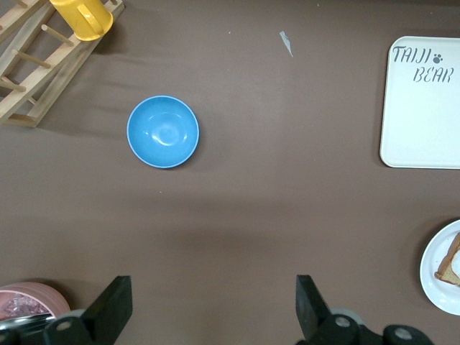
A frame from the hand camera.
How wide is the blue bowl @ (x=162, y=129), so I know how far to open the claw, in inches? 5.3 in
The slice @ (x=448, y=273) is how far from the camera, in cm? 59.5 cm
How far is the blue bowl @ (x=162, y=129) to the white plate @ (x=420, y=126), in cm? 53.6 cm
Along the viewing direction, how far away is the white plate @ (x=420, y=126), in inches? 22.8 in
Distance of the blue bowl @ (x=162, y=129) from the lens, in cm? 55.5 cm
